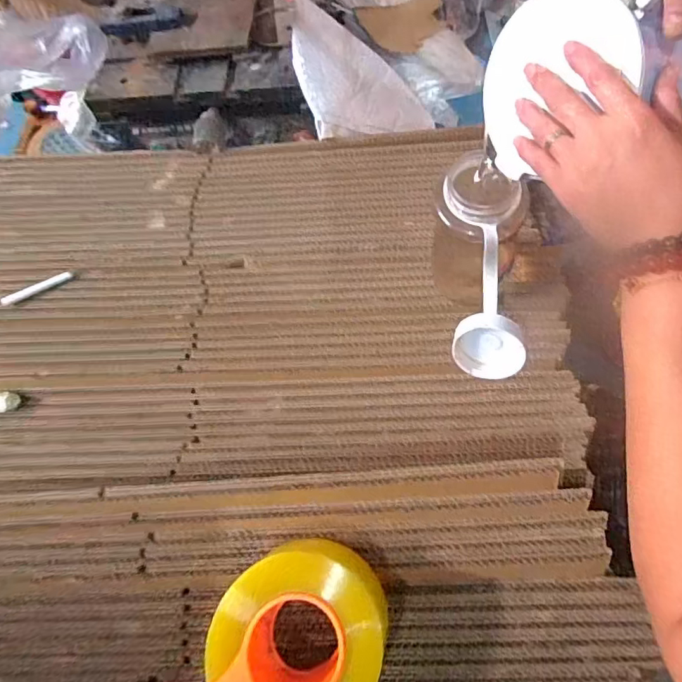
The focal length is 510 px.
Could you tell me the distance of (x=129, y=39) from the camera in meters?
0.75

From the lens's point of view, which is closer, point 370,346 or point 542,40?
point 542,40

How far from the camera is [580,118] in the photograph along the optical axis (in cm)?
28.3

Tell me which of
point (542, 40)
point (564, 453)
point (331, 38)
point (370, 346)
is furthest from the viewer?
point (331, 38)

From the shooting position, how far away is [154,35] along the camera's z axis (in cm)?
71.6

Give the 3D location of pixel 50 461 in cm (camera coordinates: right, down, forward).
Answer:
(-30.2, 12.0, 62.7)

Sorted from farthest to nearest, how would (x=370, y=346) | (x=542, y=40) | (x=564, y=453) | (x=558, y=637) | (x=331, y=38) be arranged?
(x=331, y=38) > (x=370, y=346) > (x=564, y=453) > (x=558, y=637) > (x=542, y=40)

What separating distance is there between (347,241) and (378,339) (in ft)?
0.43

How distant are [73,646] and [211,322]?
321mm

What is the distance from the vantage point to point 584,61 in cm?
28.0

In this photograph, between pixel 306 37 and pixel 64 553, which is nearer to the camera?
pixel 64 553

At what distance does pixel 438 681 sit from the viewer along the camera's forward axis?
0.47 m

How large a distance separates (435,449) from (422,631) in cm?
16.0

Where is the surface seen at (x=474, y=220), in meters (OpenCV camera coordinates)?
(0.114, -0.104, 0.407)

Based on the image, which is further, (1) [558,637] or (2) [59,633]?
(2) [59,633]

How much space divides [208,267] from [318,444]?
256 mm

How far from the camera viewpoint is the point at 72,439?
63.3 cm

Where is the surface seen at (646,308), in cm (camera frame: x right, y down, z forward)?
(17.9, -2.0, 27.0)

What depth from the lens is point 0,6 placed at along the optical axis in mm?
823

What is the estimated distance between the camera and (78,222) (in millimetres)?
712

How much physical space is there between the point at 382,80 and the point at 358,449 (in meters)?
0.55

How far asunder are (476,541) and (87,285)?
1.761 ft

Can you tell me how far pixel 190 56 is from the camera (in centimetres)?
70.9
